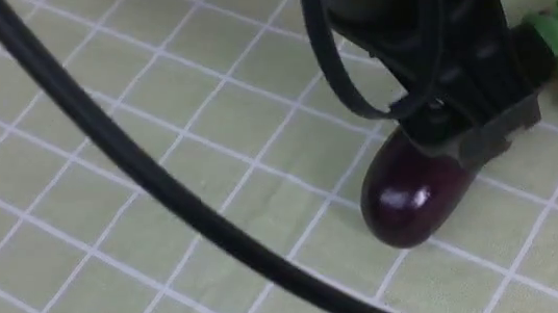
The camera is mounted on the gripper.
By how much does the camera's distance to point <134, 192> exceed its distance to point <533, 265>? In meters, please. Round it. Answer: Roughly 0.09 meters.
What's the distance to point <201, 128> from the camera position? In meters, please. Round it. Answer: Roughly 0.51 meters.
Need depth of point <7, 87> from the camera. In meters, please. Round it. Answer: Roughly 0.57 meters.
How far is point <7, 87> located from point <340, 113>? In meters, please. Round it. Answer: Roughly 0.21 meters.
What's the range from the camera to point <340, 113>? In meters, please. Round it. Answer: Roughly 0.49 meters.
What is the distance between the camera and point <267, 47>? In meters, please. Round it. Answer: Roughly 0.53 meters.
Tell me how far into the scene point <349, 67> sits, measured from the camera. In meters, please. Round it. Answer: Roughly 0.51 meters.
